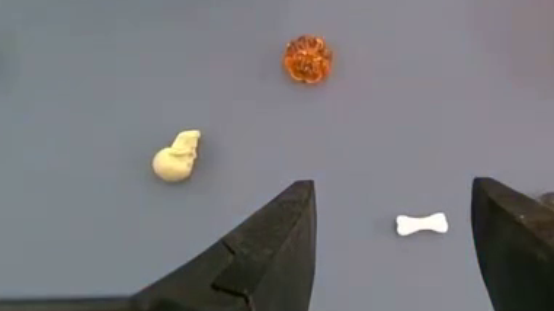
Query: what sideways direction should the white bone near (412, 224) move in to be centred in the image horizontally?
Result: left
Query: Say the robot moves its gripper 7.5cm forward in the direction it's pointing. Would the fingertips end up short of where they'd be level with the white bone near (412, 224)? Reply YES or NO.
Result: YES
